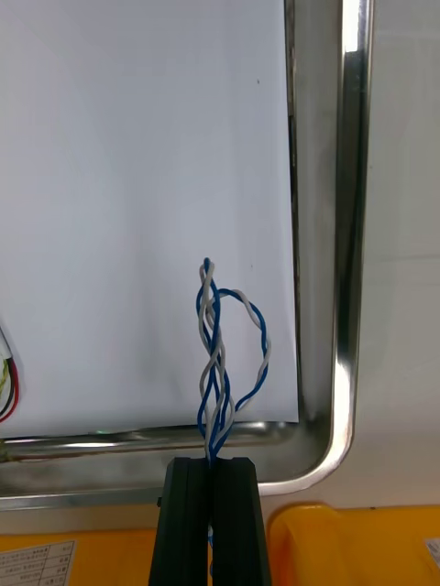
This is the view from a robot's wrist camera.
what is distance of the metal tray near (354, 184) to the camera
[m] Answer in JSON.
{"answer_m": 0.137}

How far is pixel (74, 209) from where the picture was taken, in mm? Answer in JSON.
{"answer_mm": 167}

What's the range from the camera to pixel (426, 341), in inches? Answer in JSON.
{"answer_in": 7.6}

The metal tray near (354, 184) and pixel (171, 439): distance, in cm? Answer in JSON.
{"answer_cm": 16.3}

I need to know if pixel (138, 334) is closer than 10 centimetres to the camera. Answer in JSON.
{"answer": false}

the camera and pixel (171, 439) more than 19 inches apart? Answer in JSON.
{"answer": false}

